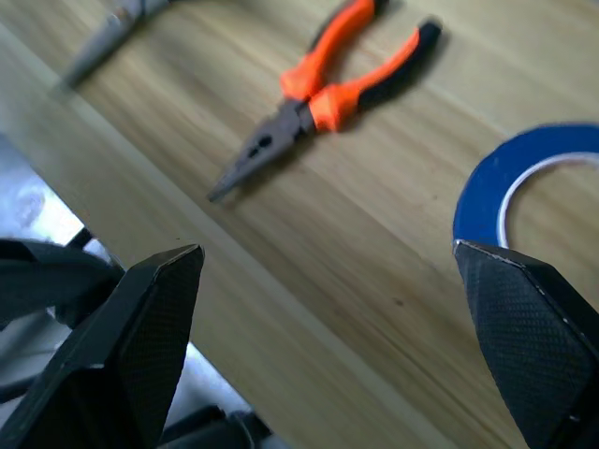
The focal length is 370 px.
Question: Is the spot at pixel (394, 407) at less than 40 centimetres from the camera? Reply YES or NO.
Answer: YES

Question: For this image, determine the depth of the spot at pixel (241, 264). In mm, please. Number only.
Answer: 195

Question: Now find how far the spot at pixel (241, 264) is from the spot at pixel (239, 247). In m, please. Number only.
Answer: 0.009

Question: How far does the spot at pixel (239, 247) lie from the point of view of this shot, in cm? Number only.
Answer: 19.8

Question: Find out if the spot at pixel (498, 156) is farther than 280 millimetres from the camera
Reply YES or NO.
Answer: NO

